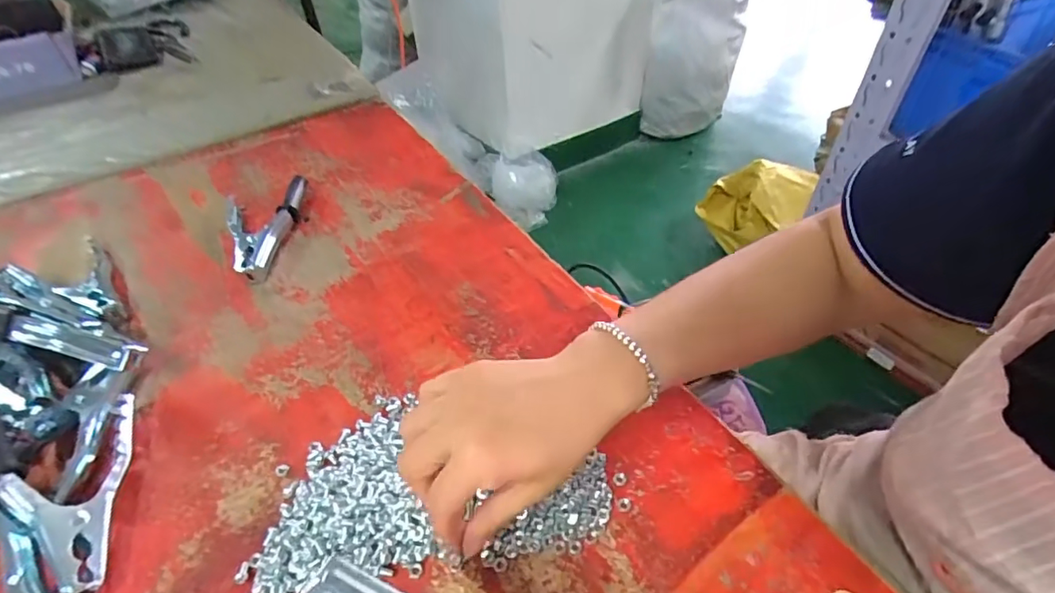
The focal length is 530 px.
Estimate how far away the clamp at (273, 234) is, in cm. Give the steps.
Endpoints: (298, 175), (239, 273)
Actual span ≈ 11.8 cm
Apparent span = √((298 − 239)² + (273 − 175)²) = 114 px
Distance from the camera = focal length × actual span / apparent span = 530 × 11.8 / 114 = 54.9 cm
